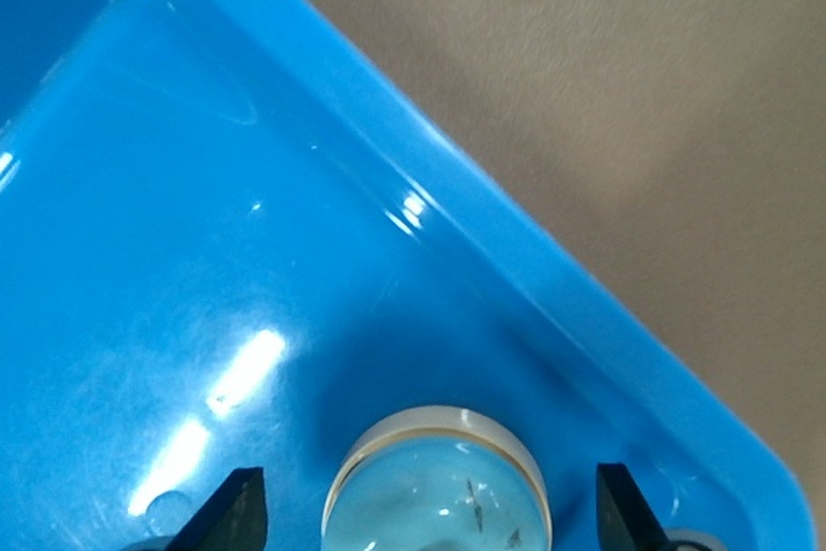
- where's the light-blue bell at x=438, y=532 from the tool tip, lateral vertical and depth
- Right: 0.3 centimetres, down: 0.0 centimetres, back: 2.9 centimetres.
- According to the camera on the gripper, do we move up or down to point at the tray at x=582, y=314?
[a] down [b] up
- [b]
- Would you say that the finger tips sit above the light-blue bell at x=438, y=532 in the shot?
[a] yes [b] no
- [a]
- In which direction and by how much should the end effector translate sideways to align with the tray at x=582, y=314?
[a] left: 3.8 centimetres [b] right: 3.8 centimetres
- [b]
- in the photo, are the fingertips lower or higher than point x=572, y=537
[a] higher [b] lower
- [a]
